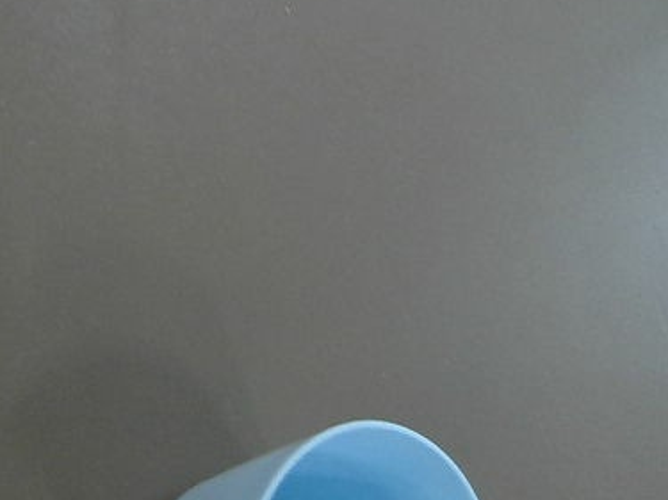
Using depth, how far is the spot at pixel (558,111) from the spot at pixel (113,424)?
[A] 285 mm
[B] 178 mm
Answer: [A] 285 mm
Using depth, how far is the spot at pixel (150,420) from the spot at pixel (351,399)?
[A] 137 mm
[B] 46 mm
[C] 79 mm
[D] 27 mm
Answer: [C] 79 mm
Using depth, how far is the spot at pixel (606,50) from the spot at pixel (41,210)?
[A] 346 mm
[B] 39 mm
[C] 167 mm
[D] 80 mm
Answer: [A] 346 mm
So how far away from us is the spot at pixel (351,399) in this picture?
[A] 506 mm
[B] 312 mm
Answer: [B] 312 mm
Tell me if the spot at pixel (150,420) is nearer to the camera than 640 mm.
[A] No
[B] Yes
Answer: [B] Yes
